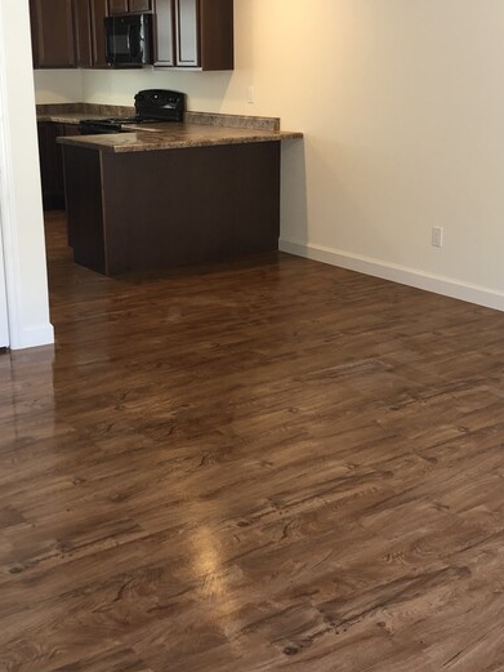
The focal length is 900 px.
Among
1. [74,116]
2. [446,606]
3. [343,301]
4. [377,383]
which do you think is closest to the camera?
[446,606]

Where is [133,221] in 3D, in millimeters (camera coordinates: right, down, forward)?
(-829, -803, 6222)

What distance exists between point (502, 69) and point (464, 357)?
1742mm

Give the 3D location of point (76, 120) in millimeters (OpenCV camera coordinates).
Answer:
(-1711, -2102, 8628)

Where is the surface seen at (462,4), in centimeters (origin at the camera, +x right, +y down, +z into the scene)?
(123, -194, 525)

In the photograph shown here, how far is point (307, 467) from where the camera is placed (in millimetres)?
3331

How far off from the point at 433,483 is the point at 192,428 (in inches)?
39.8

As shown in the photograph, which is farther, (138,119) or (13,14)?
(138,119)

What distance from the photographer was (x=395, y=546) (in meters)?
2.81

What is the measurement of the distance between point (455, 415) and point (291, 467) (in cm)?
86

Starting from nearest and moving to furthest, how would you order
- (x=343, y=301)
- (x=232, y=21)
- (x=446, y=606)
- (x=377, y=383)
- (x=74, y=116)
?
(x=446, y=606) < (x=377, y=383) < (x=343, y=301) < (x=232, y=21) < (x=74, y=116)

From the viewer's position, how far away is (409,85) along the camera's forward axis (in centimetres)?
569

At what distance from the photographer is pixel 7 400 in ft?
13.1

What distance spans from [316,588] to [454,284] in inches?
135

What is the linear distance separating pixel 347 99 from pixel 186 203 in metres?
1.34

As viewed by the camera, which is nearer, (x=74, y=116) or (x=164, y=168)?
(x=164, y=168)

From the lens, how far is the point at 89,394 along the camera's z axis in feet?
13.3

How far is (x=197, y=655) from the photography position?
2.30 meters

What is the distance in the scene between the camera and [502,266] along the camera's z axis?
5.35 metres

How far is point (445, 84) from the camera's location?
545 centimetres

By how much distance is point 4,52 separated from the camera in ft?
14.0

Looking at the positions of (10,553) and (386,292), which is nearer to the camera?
(10,553)

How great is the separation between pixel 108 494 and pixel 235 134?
406 cm
